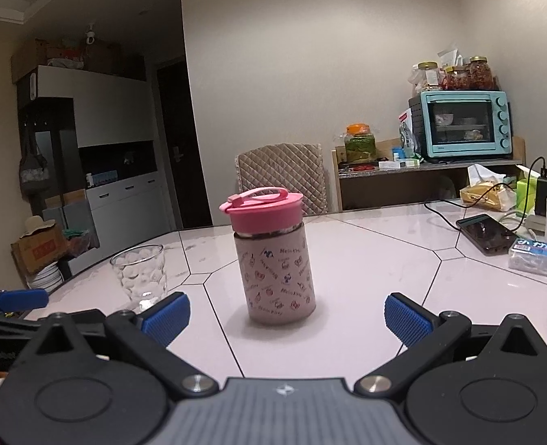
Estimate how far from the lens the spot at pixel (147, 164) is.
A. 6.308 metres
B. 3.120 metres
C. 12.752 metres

B

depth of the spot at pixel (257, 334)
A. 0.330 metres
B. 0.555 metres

A

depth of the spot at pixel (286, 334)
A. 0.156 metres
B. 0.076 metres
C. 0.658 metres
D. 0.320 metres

D

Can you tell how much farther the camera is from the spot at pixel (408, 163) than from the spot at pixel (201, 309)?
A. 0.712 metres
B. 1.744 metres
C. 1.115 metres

A

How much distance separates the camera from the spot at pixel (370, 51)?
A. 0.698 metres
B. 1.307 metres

B

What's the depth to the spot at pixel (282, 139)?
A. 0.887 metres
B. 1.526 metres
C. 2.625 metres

B

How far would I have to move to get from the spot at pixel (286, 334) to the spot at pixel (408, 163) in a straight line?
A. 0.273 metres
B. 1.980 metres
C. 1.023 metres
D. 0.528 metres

C

